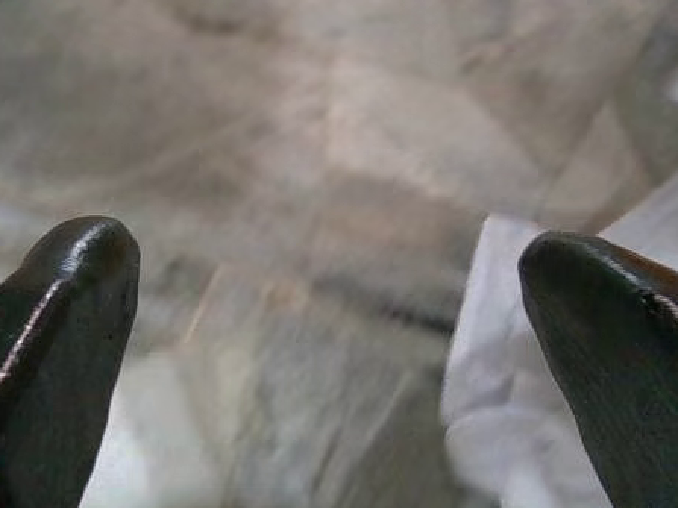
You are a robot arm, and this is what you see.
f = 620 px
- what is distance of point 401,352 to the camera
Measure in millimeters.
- Around 708 mm
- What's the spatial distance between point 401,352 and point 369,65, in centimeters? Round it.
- Around 37 cm
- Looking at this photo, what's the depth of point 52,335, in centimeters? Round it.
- Around 7 cm
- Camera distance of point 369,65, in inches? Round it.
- Around 31 in
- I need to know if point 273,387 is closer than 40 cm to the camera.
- No
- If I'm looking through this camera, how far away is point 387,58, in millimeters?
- Around 794 mm
